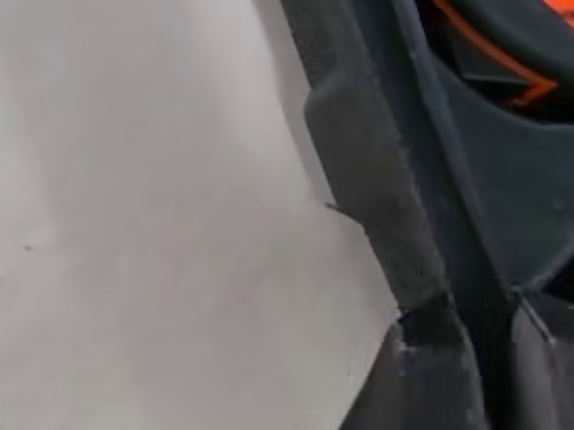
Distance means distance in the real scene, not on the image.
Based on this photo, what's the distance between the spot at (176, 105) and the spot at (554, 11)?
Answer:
5.1 centimeters
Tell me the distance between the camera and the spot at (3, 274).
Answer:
10.8 centimeters
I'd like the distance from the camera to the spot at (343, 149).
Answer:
10.5 centimeters
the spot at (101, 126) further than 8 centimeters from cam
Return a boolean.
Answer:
true
